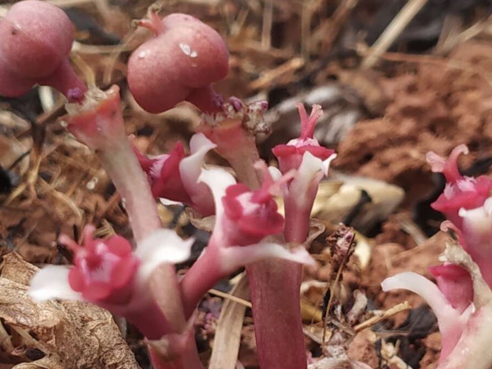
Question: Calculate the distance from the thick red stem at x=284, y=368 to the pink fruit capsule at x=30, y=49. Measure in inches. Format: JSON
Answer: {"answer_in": 2.2}

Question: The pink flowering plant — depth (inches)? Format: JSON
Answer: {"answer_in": 5.7}

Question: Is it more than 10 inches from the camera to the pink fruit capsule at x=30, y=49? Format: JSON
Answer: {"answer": false}

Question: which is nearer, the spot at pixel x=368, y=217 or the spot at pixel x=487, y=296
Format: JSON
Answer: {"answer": "spot at pixel x=487, y=296"}

